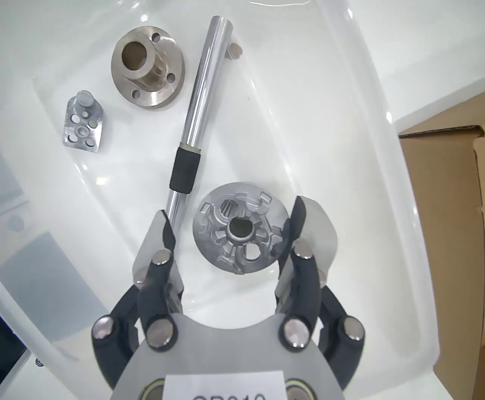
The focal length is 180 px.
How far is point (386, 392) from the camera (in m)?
0.218
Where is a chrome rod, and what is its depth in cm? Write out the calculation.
Pixel: (197, 110)
Opposite edges: (185, 122), (205, 127)
Apparent size = √((205 - 185)² + (127 - 122)²) = 21 px
Actual size ≈ 1.5 cm
Depth = focal length · actual size / apparent size = 180 · 1.5 / 21 = 12.9 cm
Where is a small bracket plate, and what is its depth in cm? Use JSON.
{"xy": [83, 121], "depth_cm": 14.7}
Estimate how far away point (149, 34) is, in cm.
13.2
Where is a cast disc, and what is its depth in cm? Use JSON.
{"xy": [240, 233], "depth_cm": 12.1}
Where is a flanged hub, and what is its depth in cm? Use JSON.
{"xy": [147, 62], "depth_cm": 12.0}
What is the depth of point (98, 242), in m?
0.182
